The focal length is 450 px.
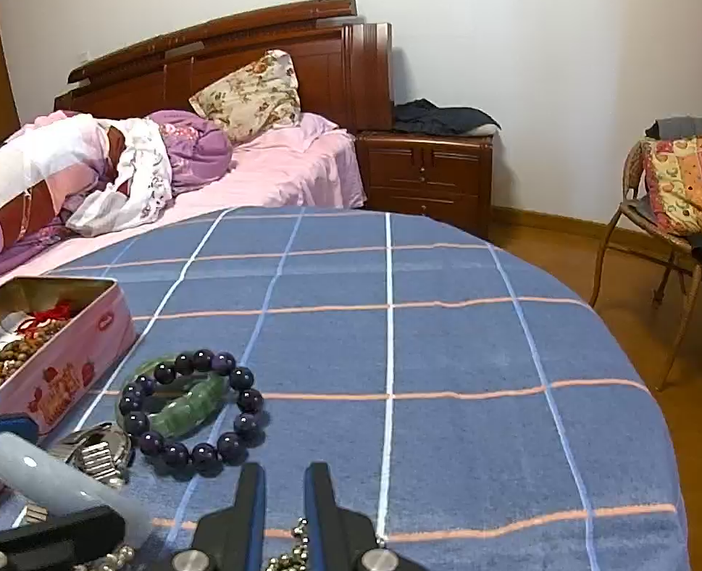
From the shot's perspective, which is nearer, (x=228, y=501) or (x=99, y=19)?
(x=228, y=501)

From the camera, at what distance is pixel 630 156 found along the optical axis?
1.210 m

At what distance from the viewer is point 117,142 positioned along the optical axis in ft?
3.639

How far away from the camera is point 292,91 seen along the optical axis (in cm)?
172.9

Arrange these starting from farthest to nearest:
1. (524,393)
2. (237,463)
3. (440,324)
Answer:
1. (440,324)
2. (524,393)
3. (237,463)

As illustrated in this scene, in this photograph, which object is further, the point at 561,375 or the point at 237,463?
the point at 561,375

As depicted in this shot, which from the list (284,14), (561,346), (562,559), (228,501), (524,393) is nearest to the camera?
(562,559)

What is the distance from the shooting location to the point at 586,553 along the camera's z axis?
0.452 ft

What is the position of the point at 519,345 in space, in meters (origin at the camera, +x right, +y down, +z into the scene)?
(0.109, 0.034, 0.269)

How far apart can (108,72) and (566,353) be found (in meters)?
2.677

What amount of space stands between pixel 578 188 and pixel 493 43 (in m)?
0.752

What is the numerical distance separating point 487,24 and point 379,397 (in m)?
1.976

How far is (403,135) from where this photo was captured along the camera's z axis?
171.0 centimetres

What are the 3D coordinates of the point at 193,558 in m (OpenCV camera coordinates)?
(-0.027, 0.048, 0.064)

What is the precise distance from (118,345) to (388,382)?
19.3 cm

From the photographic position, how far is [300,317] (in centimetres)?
31.5

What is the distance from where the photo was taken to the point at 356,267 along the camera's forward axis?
0.371 meters

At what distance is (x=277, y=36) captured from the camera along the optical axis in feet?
5.786

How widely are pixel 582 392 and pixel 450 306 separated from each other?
116 mm

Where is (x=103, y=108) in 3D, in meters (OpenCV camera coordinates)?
(-1.329, -1.073, 2.103)

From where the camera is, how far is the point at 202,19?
1.936m

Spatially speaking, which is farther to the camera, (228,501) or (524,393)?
(524,393)

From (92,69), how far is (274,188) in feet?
6.108
